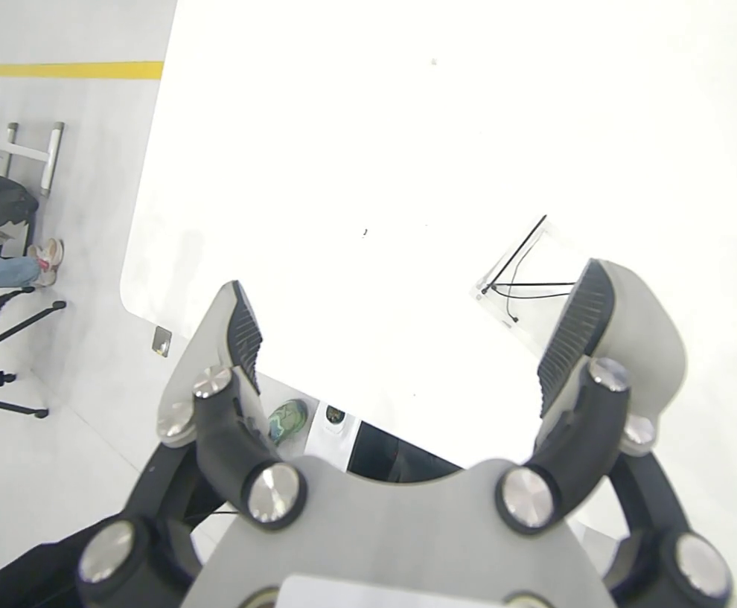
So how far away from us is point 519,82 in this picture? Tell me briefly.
The depth is 0.288 m.
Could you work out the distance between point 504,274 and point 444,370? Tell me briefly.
My estimate is 0.115 m.
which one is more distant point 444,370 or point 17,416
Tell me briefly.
The more distant is point 17,416.
